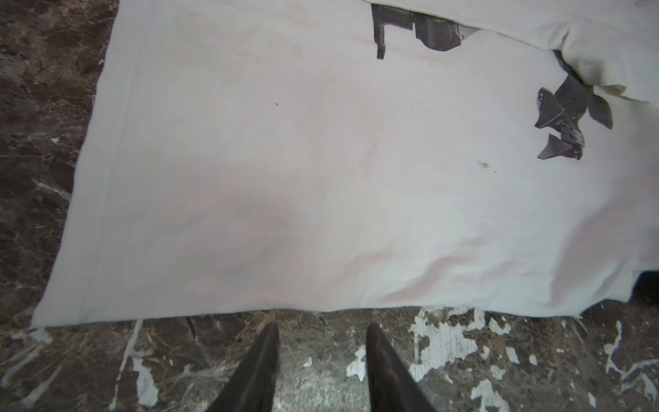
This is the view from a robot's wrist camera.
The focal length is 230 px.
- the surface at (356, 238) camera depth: 178 millimeters
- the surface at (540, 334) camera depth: 198 millimeters
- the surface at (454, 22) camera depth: 241 millimeters
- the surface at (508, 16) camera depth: 258 millimeters
